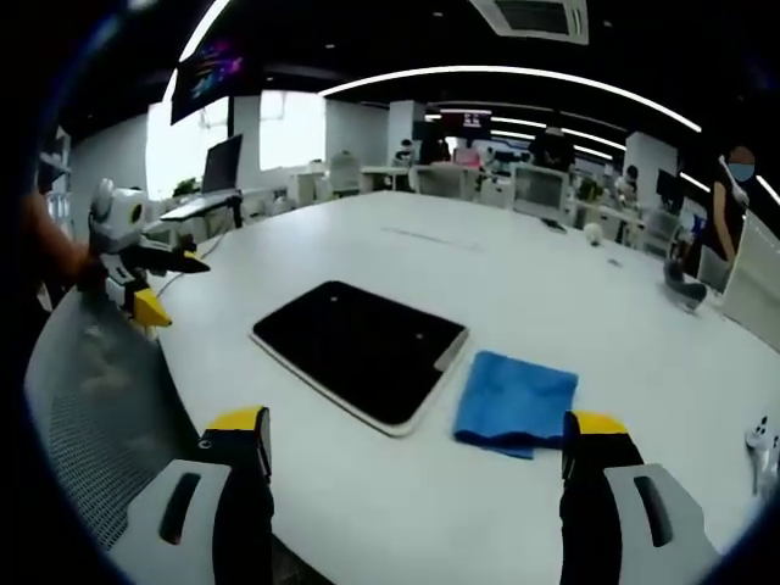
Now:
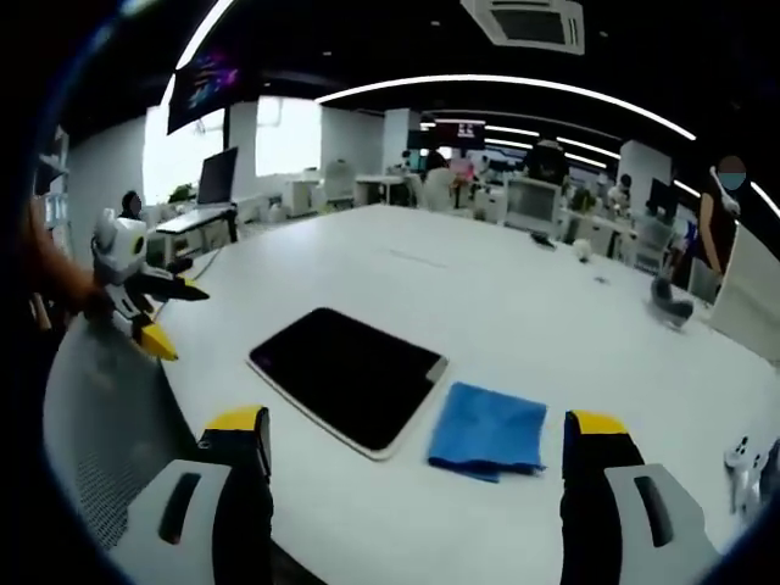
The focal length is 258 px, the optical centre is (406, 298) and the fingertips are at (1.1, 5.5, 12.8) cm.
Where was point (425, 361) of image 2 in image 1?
[447, 332]
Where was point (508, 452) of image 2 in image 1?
[544, 425]
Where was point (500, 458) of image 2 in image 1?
[536, 431]
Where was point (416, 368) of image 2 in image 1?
[436, 339]
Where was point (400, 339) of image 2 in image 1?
[418, 310]
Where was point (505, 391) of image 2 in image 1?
[531, 360]
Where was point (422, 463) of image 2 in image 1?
[446, 438]
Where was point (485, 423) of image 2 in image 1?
[515, 393]
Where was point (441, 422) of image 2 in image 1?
[467, 393]
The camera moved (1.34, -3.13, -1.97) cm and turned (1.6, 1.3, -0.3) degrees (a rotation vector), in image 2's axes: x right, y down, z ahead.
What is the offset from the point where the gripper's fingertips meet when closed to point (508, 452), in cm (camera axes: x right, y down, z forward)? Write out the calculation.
In image 1: (544, 425)
Lens distortion: too large to triangulate
Estimated depth ~ 18.8 cm
Right of the camera ~ 9.2 cm
Down from the camera ~ 13.8 cm
Offset = (right, down, depth) - fingertips = (9.2, 13.8, 18.8) - (1.1, 5.5, 12.8) = (8.1, 8.3, 6.0) cm
Between the fingers? no
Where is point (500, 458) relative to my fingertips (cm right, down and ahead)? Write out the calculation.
In image 1: (536, 431)
Lens distortion: too large to triangulate
Estimated depth ~ 18.2 cm
Right of the camera ~ 8.1 cm
Down from the camera ~ 13.9 cm
Offset = (right, down, depth) - fingertips = (8.1, 13.9, 18.2) - (1.1, 5.5, 12.8) = (7.0, 8.4, 5.4) cm
Between the fingers? no
